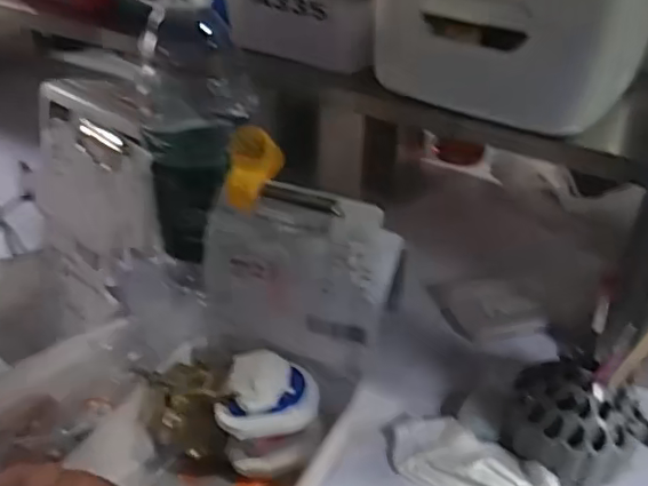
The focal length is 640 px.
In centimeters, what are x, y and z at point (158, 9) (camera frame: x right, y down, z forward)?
(-12.7, -18.0, 51.1)

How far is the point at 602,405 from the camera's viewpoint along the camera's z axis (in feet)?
1.546

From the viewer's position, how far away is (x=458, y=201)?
80.4 centimetres

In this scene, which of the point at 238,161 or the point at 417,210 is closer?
the point at 238,161

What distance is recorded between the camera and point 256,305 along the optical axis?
0.502 metres

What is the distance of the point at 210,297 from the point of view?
1.692 ft

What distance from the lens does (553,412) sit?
0.477m

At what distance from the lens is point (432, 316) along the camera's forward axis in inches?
25.51

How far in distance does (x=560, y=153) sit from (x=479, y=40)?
108 millimetres

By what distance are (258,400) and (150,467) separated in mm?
114

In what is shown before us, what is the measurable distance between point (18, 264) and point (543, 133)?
0.478 metres

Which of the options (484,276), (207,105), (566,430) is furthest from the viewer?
(484,276)

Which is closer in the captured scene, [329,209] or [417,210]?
[329,209]

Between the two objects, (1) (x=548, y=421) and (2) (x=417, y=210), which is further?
(2) (x=417, y=210)

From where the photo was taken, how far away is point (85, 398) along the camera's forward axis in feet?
1.727

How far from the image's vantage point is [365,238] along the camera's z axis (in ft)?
1.513

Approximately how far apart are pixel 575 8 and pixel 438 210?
0.407 m

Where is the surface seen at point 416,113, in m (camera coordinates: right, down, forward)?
(0.076, -0.105, 0.522)

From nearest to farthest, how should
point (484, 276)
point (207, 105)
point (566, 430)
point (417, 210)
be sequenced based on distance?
point (566, 430), point (207, 105), point (484, 276), point (417, 210)

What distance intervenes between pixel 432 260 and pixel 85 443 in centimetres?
42.2

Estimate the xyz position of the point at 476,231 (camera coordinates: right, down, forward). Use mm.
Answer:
(181, -14, 757)

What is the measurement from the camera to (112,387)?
1.743ft

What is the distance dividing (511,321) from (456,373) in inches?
3.34
